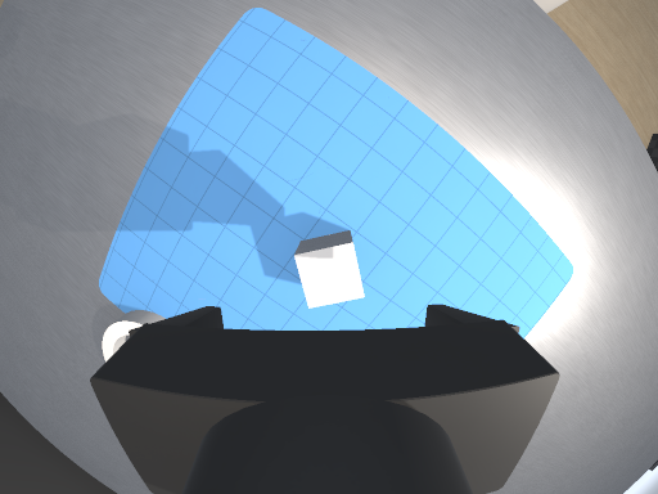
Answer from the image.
camera distance: the cube at (x=329, y=269) less than point (x=620, y=295)? Yes
Would you say point (x=447, y=287) sits under 21 inches away from the camera? Yes
From this vantage point, how far off is point (x=404, y=243) (inches)? Reply in plain English. I'd estimate 9.3 inches.
For this image, determine the depth of point (x=585, y=248). [inches] Reply in plain English. Looks like 9.2 inches.
Calculate the distance from point (x=404, y=243) to the cube at (x=329, y=269). [inches] Reply in plain English. 2.7 inches or so.
